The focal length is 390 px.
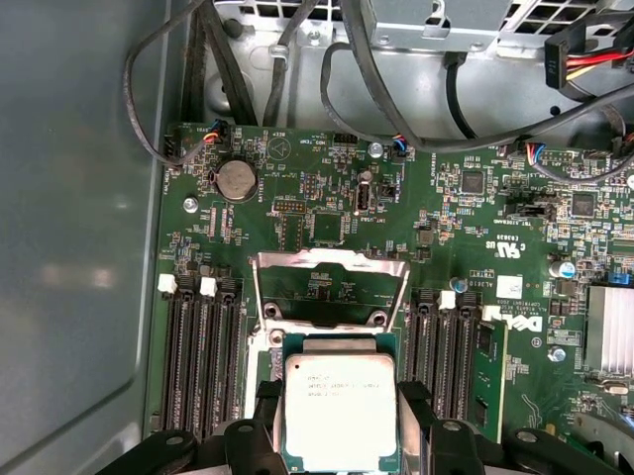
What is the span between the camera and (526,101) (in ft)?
0.719

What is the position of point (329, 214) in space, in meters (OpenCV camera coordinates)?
(0.006, -0.015, 0.205)

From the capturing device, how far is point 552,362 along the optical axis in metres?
0.201

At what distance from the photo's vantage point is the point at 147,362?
20.3cm

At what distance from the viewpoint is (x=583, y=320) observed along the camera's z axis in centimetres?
20.1

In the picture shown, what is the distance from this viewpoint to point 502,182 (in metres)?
0.204

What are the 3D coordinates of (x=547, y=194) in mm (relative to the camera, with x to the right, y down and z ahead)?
(120, -25, 202)

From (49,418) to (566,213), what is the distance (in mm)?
245

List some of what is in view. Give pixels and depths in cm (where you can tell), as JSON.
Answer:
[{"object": "cpu cover", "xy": [333, 259]}, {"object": "green motherboard", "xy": [327, 198], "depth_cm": 20.5}]

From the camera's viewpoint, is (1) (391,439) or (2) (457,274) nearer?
(1) (391,439)

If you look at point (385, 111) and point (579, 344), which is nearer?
point (385, 111)

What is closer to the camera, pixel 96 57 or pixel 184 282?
pixel 96 57

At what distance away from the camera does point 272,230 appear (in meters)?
0.205

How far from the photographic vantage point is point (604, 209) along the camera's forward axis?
0.663 feet

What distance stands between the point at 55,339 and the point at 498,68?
0.251 meters

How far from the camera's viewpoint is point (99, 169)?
15.4cm

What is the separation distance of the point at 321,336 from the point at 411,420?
0.142ft

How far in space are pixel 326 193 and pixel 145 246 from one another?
3.81 inches
